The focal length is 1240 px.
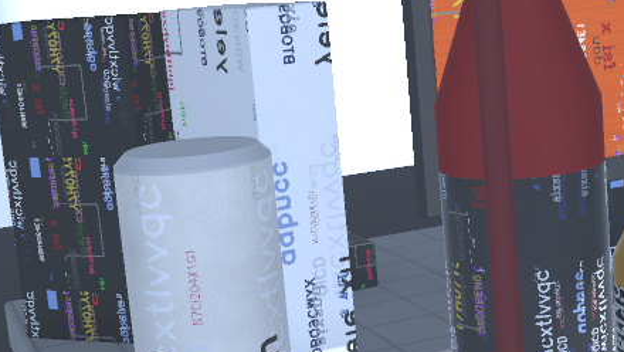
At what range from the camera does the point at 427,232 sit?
0.874 meters

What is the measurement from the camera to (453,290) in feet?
1.456

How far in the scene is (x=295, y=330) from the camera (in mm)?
551

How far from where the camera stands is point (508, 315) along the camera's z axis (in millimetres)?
394

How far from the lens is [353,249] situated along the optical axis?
0.733 m

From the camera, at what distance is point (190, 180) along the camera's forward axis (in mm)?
401

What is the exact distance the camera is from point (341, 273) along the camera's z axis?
56.0 centimetres

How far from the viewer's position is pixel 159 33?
66.6 cm
